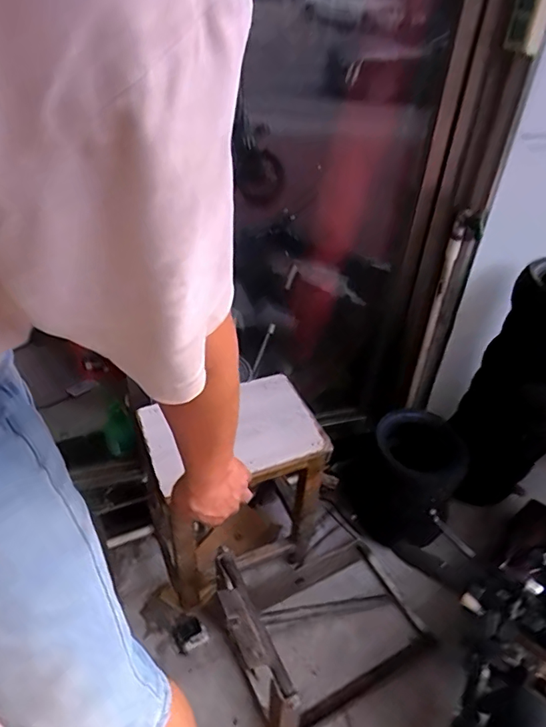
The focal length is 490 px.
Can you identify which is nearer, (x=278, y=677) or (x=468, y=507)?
(x=278, y=677)

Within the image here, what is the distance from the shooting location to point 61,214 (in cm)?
20.8

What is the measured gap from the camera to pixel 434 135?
0.976m

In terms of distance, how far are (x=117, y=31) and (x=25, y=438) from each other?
0.380 m

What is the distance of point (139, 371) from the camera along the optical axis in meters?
0.311

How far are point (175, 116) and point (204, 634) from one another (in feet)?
3.488

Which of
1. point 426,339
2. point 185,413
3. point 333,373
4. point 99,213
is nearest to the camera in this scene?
point 99,213

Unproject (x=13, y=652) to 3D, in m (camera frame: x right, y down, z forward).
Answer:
(-0.235, 0.263, 0.445)

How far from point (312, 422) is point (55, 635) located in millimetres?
582

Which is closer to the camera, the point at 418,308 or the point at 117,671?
the point at 117,671

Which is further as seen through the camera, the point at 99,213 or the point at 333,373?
the point at 333,373

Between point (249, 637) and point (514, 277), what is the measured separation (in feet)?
2.806

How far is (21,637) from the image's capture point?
1.461 feet

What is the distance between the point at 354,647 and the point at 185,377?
95.8cm

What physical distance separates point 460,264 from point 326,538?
28.41 inches

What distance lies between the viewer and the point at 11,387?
0.443 metres

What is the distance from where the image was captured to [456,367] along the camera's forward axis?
1245 mm

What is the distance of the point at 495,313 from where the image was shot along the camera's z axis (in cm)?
107.3

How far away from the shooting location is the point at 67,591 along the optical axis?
45.9 centimetres

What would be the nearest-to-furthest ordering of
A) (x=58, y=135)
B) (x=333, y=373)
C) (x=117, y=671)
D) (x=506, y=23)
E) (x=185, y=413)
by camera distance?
(x=58, y=135), (x=185, y=413), (x=117, y=671), (x=506, y=23), (x=333, y=373)

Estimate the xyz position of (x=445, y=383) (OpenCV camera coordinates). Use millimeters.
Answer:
(456, 52, 1295)

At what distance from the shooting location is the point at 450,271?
1079 mm

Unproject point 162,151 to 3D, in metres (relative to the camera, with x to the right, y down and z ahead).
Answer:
(-0.044, -0.084, 0.195)
